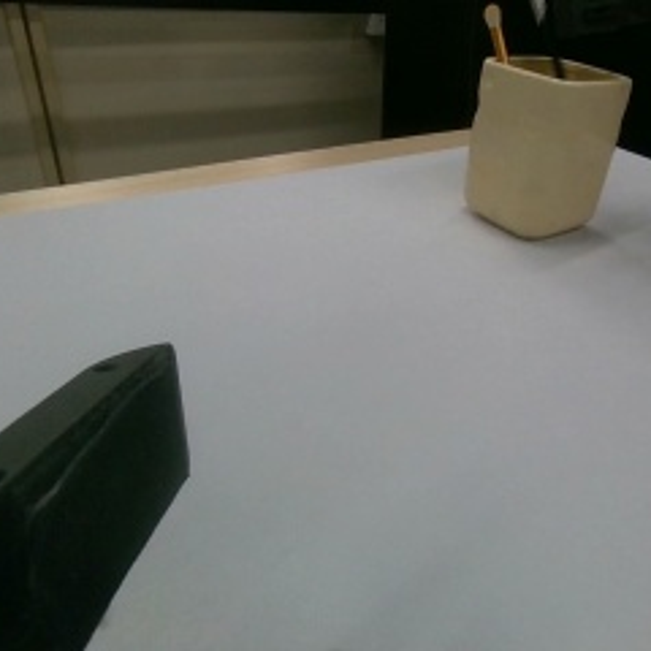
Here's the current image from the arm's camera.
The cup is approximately 10 cm in width.
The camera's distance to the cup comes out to 37 cm.
